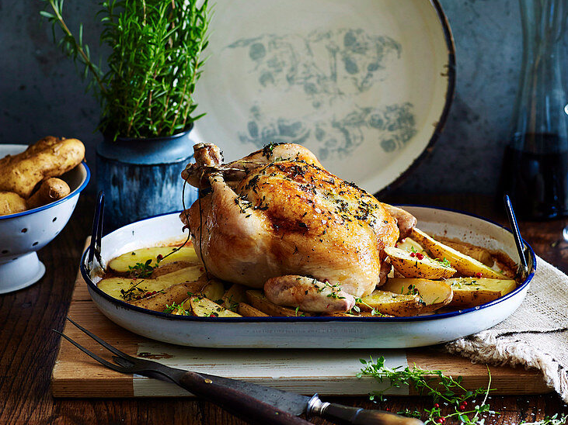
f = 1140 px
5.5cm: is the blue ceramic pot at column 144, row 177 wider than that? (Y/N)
Y
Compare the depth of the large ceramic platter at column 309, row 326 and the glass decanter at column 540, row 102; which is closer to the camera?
Pretty sure it's the large ceramic platter.
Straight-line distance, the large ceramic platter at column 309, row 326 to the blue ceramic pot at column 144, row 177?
approx 33.9cm
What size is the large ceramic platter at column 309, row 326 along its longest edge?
35.7cm or so.
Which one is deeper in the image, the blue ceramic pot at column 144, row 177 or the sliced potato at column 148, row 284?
The blue ceramic pot.
